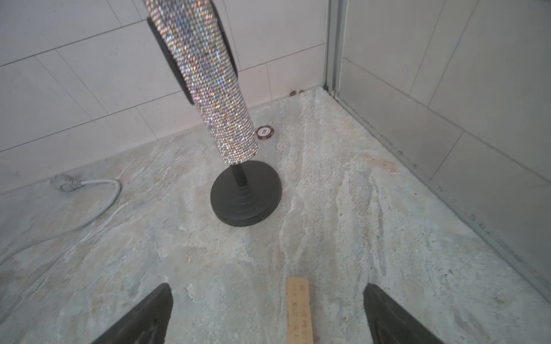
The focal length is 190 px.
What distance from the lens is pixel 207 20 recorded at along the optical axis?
0.393 ft

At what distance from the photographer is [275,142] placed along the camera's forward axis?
0.376 meters

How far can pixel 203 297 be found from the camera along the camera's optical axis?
0.752 ft

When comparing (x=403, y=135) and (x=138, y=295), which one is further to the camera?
(x=403, y=135)

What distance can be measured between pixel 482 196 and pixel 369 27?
306mm

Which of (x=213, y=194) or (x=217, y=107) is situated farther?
(x=213, y=194)

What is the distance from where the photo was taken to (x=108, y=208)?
35.1 centimetres

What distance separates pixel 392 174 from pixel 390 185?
0.065ft

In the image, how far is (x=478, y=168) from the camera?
0.249m

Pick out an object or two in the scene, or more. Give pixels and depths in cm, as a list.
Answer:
- glittery microphone (208, 74): 13.2 cm
- wooden stick (298, 309): 19.3 cm
- black round-based stand (246, 193): 28.5 cm

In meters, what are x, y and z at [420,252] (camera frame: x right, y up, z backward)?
(0.170, -0.075, -0.214)

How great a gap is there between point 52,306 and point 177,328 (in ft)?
0.629

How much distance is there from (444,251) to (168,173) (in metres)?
0.431

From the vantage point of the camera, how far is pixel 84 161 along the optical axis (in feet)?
1.536

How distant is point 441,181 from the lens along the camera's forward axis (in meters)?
0.302

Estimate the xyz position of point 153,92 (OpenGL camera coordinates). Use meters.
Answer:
(-0.246, 0.178, -0.416)

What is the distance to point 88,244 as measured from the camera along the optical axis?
0.309 m

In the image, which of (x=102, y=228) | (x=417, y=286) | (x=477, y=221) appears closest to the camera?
(x=417, y=286)
